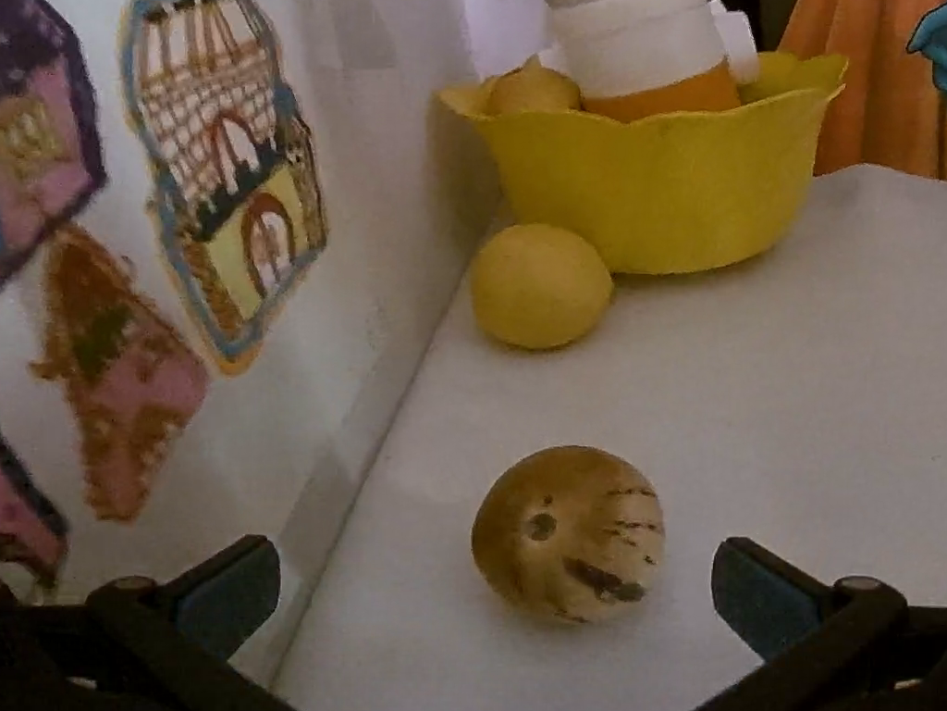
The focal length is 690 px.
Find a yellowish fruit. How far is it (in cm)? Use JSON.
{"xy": [537, 283], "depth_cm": 28.3}
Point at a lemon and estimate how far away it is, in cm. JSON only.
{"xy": [533, 87], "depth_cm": 33.1}
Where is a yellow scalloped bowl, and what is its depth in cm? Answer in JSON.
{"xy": [666, 192], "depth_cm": 28.7}
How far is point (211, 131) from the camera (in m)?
0.162
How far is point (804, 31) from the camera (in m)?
0.567
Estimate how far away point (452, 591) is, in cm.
20.2
